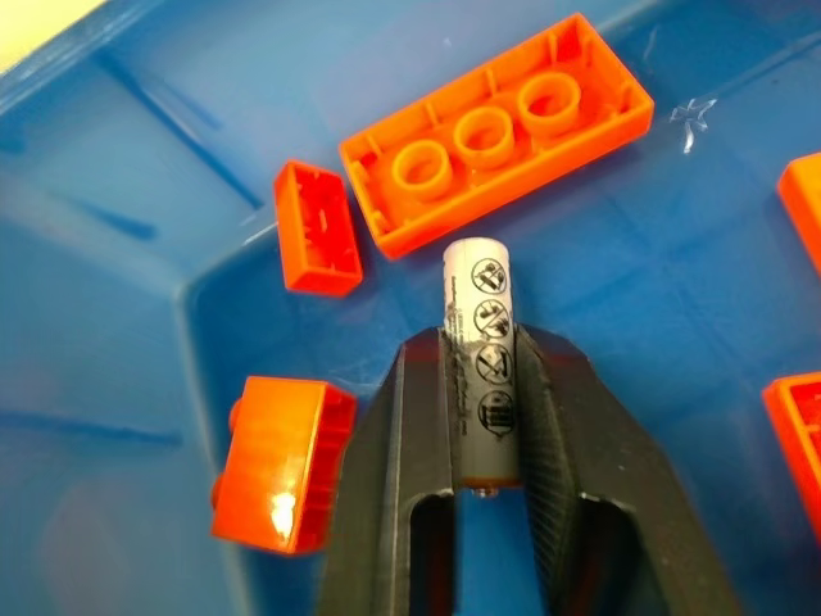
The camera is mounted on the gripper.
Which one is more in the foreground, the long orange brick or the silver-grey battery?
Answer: The silver-grey battery is nearer the lens.
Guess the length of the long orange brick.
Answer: It comes to about 6.3 centimeters.
